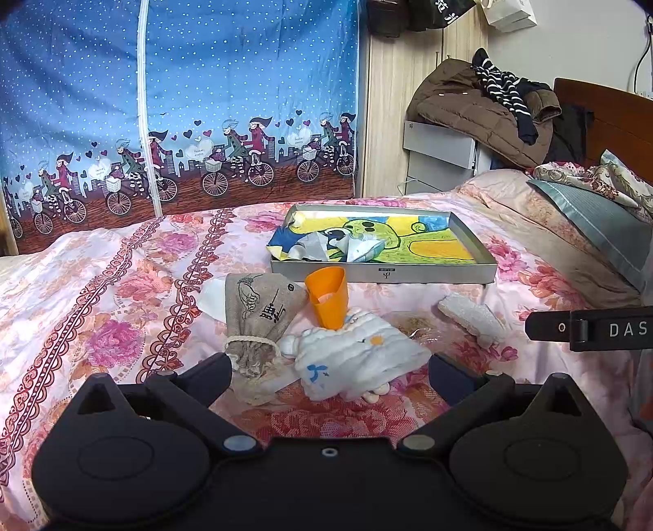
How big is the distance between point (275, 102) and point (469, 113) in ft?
2.33

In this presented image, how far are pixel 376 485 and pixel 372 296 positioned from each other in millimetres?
383

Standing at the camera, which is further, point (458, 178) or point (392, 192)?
point (392, 192)

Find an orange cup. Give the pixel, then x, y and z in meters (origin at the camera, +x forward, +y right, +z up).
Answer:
(329, 295), at (0.381, -0.001, -0.018)

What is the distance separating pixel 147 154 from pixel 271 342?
3.198ft

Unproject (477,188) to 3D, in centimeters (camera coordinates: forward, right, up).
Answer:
(86.6, 47.2, 29.5)

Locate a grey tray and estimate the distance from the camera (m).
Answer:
(384, 277), 0.449 m

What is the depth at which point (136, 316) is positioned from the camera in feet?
1.16

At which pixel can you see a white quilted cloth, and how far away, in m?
[354,354], 0.296 m

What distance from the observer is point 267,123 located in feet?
3.37

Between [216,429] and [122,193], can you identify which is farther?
[122,193]

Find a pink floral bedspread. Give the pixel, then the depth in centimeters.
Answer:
[123,293], 39.2 centimeters

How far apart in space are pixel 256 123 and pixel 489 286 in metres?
0.98

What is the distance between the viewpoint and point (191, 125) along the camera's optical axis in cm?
90.5

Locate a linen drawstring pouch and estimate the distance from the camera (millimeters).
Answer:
(256, 315), 322 millimeters

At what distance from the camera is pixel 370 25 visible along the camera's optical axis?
92.2 centimetres

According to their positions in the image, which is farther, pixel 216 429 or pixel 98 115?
pixel 98 115

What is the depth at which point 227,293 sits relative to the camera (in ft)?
1.15

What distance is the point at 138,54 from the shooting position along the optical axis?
0.68 metres

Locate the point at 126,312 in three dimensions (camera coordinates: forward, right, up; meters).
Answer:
(0.358, -0.285, -0.043)

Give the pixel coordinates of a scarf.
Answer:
(314, 246)

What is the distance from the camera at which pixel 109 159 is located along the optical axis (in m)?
0.83

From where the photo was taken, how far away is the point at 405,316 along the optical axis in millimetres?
387
